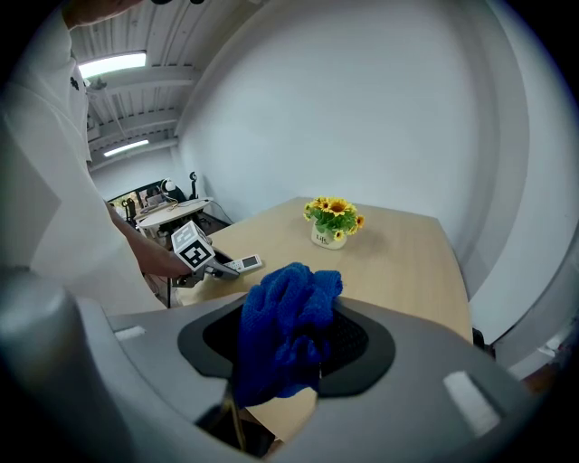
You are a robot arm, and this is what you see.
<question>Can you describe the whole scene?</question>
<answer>A gripper holds a crumpled blue cloth near a light wood table set against a plain white wall. On the table are a pot of yellow sunflowers and a white handheld device with a small screen, and a person's arm is at the left beside a cube with black-and-white markers. Further back, another table stands under a white ceiling with bright strip lights.</answer>
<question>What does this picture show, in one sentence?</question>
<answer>A wide-angle gripper camera view shows a bunched blue cloth held in front of a light wooden table with a pot of yellow flowers on it.</answer>
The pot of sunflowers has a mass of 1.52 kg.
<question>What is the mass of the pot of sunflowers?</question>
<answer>1.52 kg</answer>
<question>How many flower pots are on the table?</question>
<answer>One</answer>
<question>Quick one: depth of the cloth located at (284, 335)? No need to be exact.</question>
<answer>7 cm</answer>
